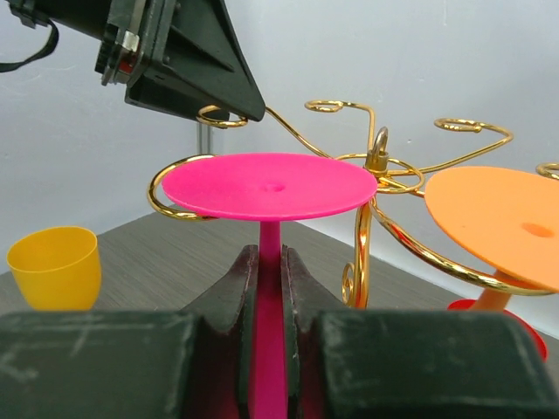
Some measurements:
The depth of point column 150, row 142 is 76.2 centimeters.
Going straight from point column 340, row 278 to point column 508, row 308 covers 29.2 centimeters.
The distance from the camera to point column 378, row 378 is 3.0 centimeters.
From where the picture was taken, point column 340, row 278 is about 61.6 centimeters away.
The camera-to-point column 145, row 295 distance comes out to 53.8 centimeters.
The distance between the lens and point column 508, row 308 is 58.6 centimeters.
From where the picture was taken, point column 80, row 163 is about 65.4 centimeters away.
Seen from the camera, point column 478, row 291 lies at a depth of 60.8 centimeters.
